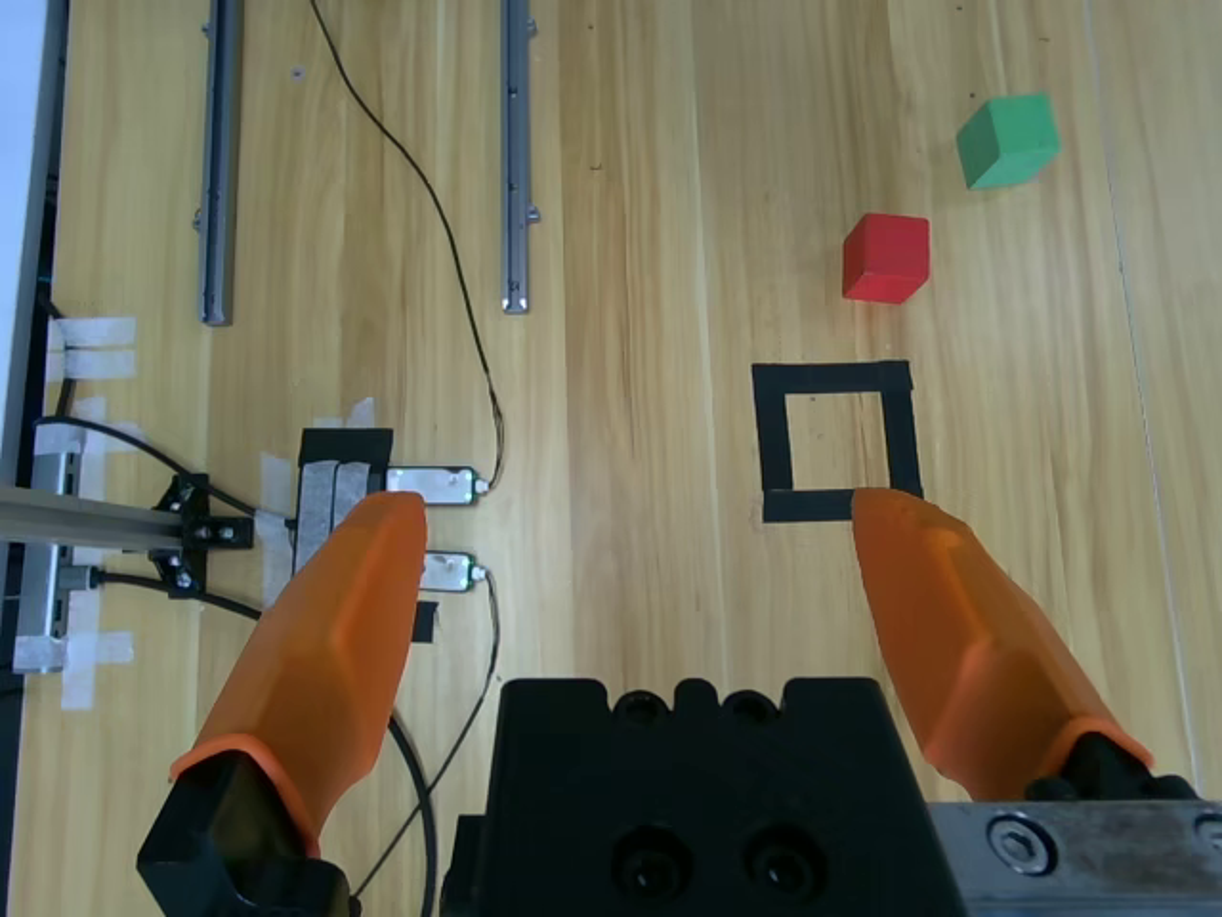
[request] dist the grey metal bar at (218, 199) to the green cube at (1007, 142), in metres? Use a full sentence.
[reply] Measured point to point, the grey metal bar at (218, 199) and the green cube at (1007, 142) are 0.496 m apart.
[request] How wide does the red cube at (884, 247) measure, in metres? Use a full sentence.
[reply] The estimated width of the red cube at (884, 247) is 0.050 m.
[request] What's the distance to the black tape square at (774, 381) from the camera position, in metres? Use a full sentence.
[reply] In camera coordinates, the black tape square at (774, 381) has a depth of 0.479 m.
